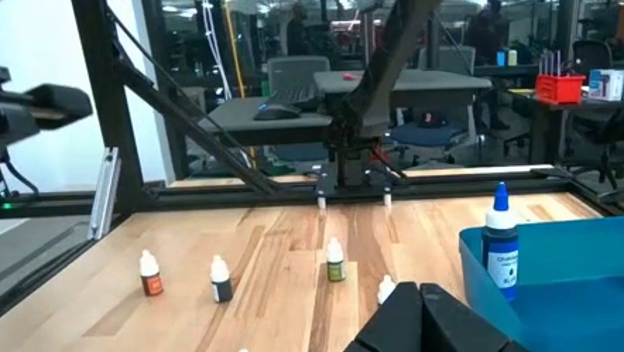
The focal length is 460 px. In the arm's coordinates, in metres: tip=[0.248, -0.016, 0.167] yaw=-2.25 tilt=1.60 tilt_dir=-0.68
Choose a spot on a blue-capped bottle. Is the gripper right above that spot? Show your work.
Blue-capped bottle: at (501, 235)
Spot straight below the gripper: below the picture
Error right in the picture ≈ 0.103 m
Error up in the picture ≈ 0.303 m
Picture right, in the arm's axes = (cos(yaw), sin(yaw)) = (cos(-2.25), sin(-2.25)) = (-0.628, -0.778)
Picture up, in the arm's axes = (-sin(yaw), cos(yaw)) = (0.778, -0.628)
Move = error right * picture right + error up * picture up = 0.103 * (-0.628, -0.778) + 0.303 * (0.778, -0.628) = (0.171, -0.270) m
Target = tip + move = (0.248, -0.016) + (0.171, -0.270) = (0.419, -0.286) m
Length of the move = sqrt(0.171^2 + (-0.270)^2) = 0.320 m
Lined up (within 0.02 m)? 0.320 >= 0.02, so no
